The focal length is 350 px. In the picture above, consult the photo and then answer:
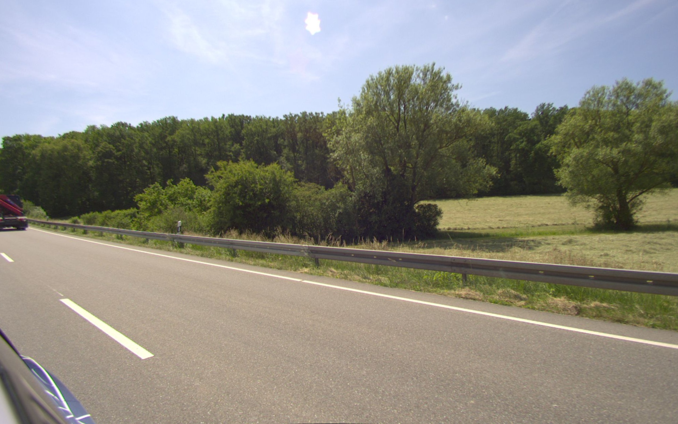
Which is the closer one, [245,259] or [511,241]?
[245,259]

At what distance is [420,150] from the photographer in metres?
29.1

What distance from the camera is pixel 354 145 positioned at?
1044 inches

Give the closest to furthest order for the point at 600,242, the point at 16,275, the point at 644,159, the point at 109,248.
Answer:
the point at 16,275, the point at 109,248, the point at 600,242, the point at 644,159

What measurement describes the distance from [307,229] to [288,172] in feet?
16.4

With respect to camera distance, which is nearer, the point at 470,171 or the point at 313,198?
the point at 313,198

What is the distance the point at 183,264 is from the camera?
10795mm

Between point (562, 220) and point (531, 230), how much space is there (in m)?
12.8

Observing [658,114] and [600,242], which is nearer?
[600,242]

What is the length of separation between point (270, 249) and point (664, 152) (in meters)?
35.7

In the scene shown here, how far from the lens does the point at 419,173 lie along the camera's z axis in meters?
28.5

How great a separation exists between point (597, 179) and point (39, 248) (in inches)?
1517

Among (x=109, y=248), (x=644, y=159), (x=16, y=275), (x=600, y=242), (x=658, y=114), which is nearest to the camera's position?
(x=16, y=275)

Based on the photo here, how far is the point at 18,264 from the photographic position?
11297 millimetres

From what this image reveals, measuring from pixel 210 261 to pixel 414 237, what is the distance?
69.9 feet

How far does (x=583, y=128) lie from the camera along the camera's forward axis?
30.0 metres

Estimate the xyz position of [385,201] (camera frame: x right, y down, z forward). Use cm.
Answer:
(445, -76, 3016)

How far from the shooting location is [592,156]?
28799 millimetres

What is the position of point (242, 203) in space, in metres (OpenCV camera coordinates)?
(-6.29, -0.48, 24.24)

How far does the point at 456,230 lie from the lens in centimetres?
3410

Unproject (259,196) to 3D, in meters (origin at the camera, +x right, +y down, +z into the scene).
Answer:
(-5.32, -1.01, 25.39)

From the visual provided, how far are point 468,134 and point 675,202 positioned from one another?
60.1 m

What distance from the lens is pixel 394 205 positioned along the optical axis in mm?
28226
